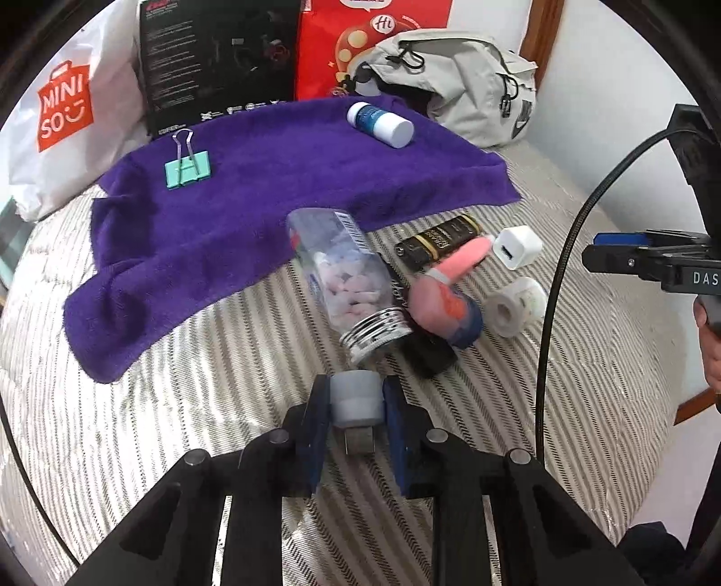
[request] What's the spatial distance between the surface at column 198, row 217 and the surface at column 221, row 254? Measure in centimetres.
[reply] 7.7
[request] At what distance from the camera does the surface at column 221, row 254 appear? Measure in centimetres.
[reply] 13.0
[request] Can you estimate how far the surface at column 177, row 342 is from the surface at column 226, row 214? Measure in centimetres.
[reply] 10.0
[request] Which would the camera see as farther away: the surface at column 571, row 402 or the surface at column 326, row 422?
[reply] surface at column 571, row 402
[request] What's the camera's distance to the surface at column 198, row 217? Measure in centimetres.
[reply] 17.4
[request] Between the surface at column 571, row 402 and the surface at column 326, row 422, what's the distance? Measure in centimetres.
[reply] 15.6
[request] How far from the camera would you say the surface at column 351, row 431 is? Measure in centimetres.
[reply] 10.4
